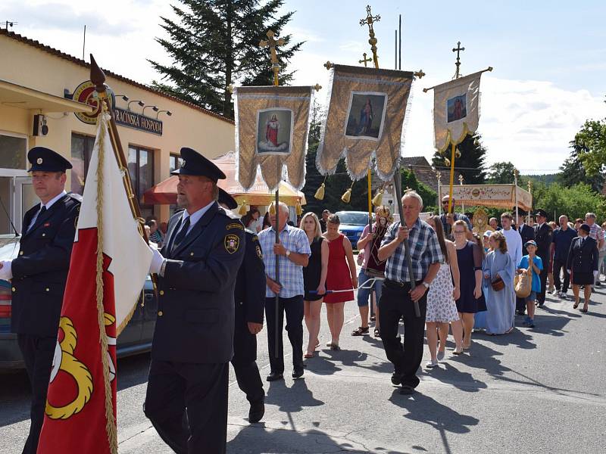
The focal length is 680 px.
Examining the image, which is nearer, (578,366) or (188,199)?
(188,199)

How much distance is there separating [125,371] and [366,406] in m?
2.91

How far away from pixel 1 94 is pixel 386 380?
28.5 ft

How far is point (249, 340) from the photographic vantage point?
19.2 feet

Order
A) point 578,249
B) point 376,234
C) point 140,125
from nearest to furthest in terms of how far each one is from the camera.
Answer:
1. point 376,234
2. point 578,249
3. point 140,125

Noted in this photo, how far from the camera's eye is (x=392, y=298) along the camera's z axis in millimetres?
6875

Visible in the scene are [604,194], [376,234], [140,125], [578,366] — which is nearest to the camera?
[578,366]

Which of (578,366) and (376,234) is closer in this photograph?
(578,366)

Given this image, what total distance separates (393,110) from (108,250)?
14.5ft

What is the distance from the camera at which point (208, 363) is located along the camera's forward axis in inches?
154

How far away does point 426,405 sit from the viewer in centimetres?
640

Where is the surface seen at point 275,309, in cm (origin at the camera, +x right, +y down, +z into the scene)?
(-31, 92, 753)

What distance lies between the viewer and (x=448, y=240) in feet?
28.6

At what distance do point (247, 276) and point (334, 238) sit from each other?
13.8 ft

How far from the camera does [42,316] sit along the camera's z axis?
13.8 feet

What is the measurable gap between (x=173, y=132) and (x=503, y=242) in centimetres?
1240

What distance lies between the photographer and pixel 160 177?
20.0m

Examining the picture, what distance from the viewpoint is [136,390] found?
6777mm

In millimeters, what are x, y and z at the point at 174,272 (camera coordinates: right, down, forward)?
(-698, 245, 3686)

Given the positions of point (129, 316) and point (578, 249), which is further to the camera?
point (578, 249)

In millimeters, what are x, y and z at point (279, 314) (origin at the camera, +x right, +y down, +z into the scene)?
(-264, 966, 7484)

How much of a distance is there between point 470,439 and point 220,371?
2384 mm

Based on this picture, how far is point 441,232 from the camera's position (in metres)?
7.82
